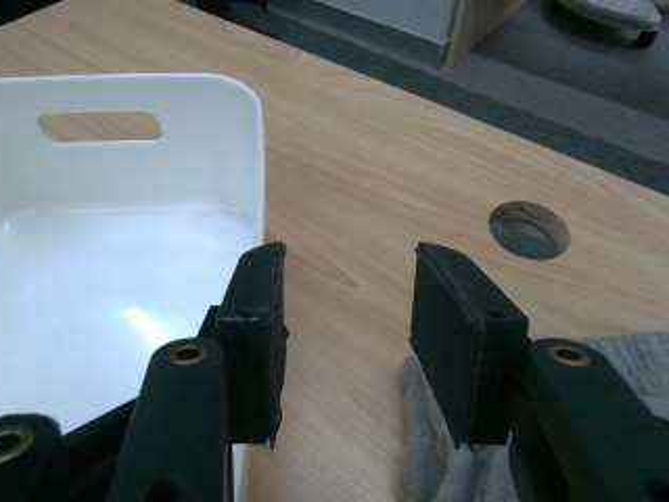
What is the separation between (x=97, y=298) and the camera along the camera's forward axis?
259 millimetres

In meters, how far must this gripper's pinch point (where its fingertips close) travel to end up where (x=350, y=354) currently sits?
0.138

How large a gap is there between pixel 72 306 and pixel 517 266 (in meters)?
0.265

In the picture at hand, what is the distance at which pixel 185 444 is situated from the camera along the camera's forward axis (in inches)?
1.97

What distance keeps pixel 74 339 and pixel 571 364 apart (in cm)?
25.2

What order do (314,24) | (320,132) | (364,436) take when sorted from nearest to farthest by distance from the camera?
1. (364,436)
2. (320,132)
3. (314,24)

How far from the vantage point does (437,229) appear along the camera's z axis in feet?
0.973

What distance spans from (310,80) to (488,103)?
1123 millimetres

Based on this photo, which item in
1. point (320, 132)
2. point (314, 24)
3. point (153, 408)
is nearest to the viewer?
point (153, 408)

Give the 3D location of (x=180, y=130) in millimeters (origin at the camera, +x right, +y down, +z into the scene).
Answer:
(-89, -70, 258)

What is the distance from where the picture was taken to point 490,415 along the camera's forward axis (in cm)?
7.6

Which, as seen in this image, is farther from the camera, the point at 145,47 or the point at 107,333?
the point at 145,47

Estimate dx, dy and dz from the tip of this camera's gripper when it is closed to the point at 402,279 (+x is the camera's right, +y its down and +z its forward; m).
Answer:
(0.037, 0.010, 0.159)

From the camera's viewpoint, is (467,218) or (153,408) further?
(467,218)

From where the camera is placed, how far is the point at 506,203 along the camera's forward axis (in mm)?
313

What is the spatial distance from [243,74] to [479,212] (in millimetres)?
244

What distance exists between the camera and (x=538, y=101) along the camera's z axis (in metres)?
1.385

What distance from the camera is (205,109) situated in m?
0.246

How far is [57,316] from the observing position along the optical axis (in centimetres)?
25.1

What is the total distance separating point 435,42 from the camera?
1.465 meters

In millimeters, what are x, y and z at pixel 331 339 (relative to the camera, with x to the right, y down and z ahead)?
(-2, 48, 246)

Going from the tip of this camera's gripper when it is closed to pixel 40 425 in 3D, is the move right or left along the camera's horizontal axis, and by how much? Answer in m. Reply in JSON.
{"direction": "left", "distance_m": 0.039}

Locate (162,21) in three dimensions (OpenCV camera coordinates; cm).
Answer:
(-18.1, -24.1, 46.5)

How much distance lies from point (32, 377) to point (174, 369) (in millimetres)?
220

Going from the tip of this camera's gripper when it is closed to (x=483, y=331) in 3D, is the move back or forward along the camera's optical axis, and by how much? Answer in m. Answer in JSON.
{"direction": "back", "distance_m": 0.041}

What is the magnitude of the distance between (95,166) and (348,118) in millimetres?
192

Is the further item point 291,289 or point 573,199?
point 573,199
